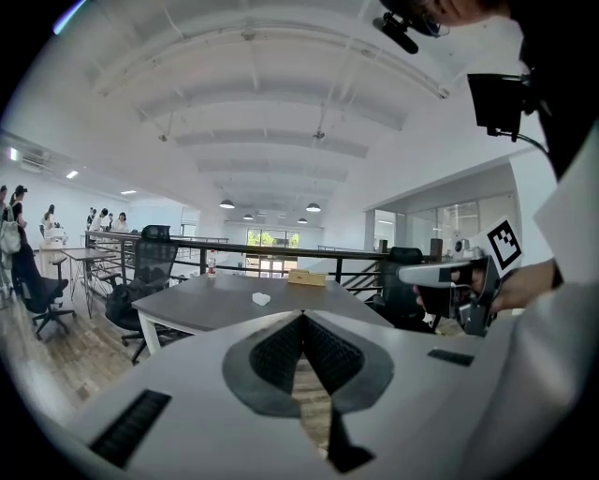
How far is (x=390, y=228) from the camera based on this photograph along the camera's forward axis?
4.553 m

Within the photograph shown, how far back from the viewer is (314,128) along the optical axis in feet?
9.538

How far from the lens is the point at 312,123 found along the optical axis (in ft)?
8.920

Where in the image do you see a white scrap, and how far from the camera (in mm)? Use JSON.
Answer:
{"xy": [260, 299], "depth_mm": 688}

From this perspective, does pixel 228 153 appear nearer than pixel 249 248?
No

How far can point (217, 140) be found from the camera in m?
3.053

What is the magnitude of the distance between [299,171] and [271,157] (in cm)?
108.8

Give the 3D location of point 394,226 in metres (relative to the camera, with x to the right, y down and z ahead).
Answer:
(3.264, -0.511, 4.324)

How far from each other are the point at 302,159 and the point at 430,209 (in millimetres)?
4239

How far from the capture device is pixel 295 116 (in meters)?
2.543

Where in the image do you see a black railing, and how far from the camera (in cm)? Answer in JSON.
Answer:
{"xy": [282, 251], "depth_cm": 136.7}

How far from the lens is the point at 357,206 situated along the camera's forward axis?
167.93 inches

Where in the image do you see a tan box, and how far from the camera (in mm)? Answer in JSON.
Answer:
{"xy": [306, 276], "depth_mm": 1127}

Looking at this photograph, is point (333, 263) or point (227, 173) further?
point (227, 173)

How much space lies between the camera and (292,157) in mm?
4073

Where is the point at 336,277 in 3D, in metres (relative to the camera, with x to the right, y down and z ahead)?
(0.388, 0.382, 1.446)

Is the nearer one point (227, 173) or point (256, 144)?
point (256, 144)

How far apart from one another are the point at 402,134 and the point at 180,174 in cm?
607.6

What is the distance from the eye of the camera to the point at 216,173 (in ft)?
15.762

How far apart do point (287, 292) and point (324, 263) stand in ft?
6.893
